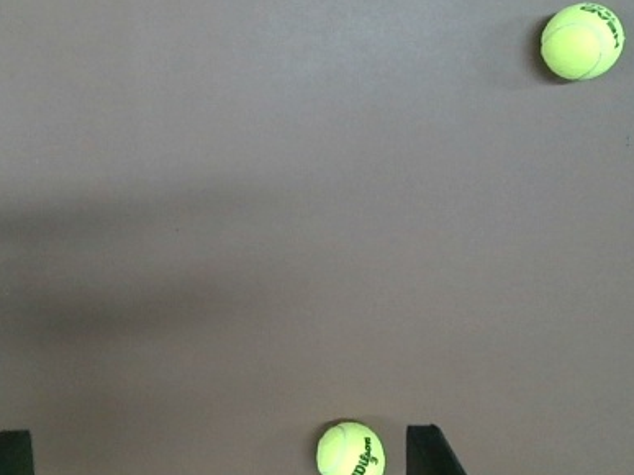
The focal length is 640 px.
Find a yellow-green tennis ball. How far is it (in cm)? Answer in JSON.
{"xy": [580, 46], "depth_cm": 54.8}
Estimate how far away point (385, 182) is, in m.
0.628
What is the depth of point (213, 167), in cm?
62.8
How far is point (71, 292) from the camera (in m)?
0.651
